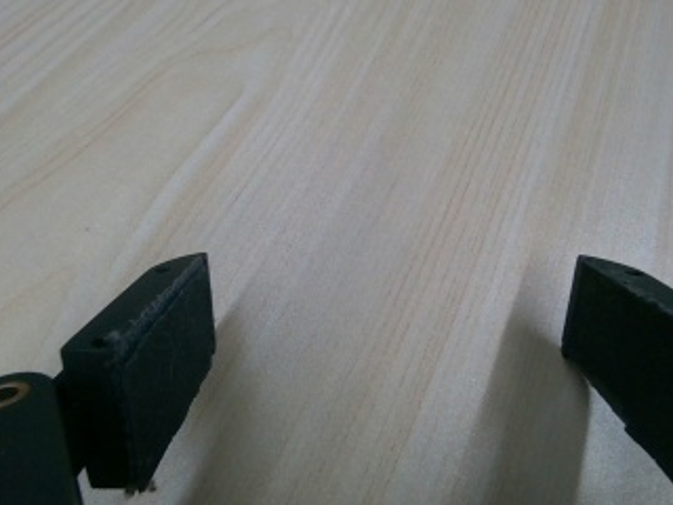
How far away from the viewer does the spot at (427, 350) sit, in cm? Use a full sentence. The camera's distance to the spot at (427, 350) comes out to 10.3 centimeters.
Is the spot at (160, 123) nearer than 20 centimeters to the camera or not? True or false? true
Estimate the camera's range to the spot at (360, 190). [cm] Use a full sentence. The spot at (360, 190) lies at roughly 12.4 centimeters from the camera.
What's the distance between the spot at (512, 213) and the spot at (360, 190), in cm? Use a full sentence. The spot at (512, 213) and the spot at (360, 190) sit about 4.1 centimeters from each other.
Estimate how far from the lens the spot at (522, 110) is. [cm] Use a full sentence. The spot at (522, 110) has a depth from the camera of 13.8 centimeters.
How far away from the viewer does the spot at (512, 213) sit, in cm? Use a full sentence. The z-distance from the camera to the spot at (512, 213) is 12.0 centimeters.
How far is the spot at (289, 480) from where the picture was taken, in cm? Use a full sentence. The z-distance from the camera to the spot at (289, 480) is 9.1 centimeters.
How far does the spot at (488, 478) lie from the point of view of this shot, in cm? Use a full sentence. The distance between the lens and the spot at (488, 478) is 9.0 centimeters.
